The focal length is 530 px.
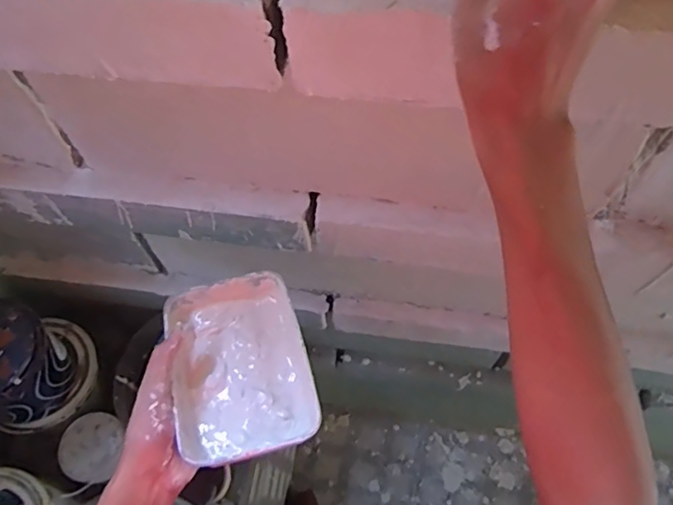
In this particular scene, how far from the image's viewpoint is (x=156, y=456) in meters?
0.415

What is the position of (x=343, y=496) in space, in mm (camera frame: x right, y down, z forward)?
(19, 662, 1439)

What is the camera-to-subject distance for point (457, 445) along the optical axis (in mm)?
1494

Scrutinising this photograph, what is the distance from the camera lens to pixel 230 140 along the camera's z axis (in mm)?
614

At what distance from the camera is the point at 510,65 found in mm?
251

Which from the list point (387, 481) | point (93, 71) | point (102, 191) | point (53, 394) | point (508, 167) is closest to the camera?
point (508, 167)

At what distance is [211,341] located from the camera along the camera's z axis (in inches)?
20.02

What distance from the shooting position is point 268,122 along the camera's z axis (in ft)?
1.970

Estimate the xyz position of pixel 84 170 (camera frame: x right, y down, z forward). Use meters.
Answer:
(-0.311, -0.102, 0.664)

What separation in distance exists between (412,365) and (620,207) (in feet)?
2.052

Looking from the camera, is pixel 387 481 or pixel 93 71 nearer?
pixel 93 71

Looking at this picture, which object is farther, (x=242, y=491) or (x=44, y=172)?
(x=242, y=491)

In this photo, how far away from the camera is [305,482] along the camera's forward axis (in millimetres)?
1455

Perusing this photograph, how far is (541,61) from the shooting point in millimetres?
249

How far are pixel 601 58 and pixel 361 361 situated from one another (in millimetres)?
838

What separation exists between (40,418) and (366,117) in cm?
67.7

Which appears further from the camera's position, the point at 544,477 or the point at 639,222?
the point at 639,222

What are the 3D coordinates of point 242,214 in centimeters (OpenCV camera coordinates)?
(-11.0, -4.5, 62.4)

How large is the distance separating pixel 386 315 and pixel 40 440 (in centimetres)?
76.3

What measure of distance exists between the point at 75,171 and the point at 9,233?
0.327 meters

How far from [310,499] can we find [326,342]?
49.9 centimetres

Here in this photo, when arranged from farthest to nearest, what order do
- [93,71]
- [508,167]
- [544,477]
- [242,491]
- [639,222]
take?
1. [242,491]
2. [639,222]
3. [93,71]
4. [544,477]
5. [508,167]

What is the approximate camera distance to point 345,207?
62.2 centimetres
